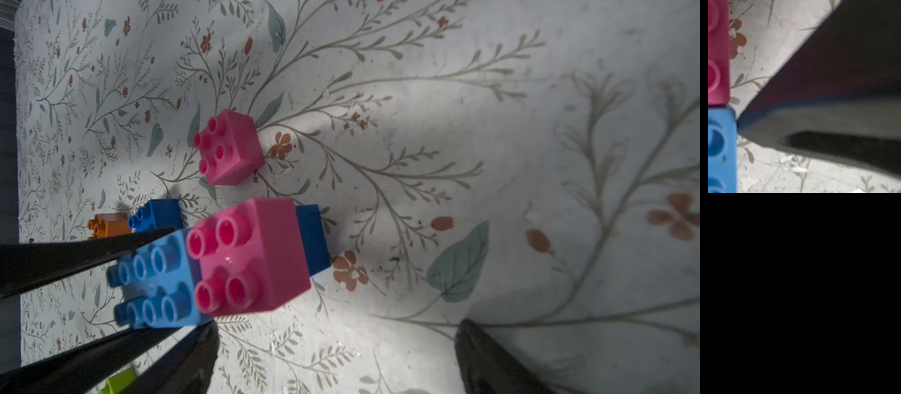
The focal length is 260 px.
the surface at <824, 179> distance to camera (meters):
0.151
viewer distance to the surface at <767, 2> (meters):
0.135
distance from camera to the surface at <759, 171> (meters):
0.140
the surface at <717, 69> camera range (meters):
0.071
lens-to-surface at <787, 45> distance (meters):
0.140
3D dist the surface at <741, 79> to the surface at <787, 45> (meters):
0.028
